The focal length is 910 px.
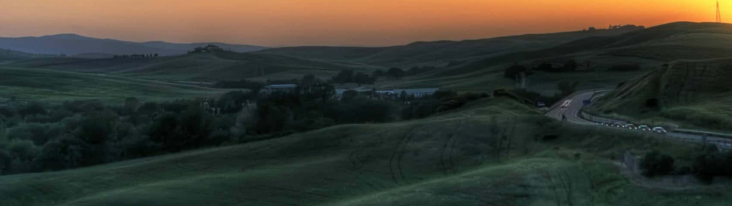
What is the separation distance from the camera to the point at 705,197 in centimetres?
8091

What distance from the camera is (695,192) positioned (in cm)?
8190

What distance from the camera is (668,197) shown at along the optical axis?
81668 millimetres

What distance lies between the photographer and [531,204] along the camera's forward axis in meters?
82.9

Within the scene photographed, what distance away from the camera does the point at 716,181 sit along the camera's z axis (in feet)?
272
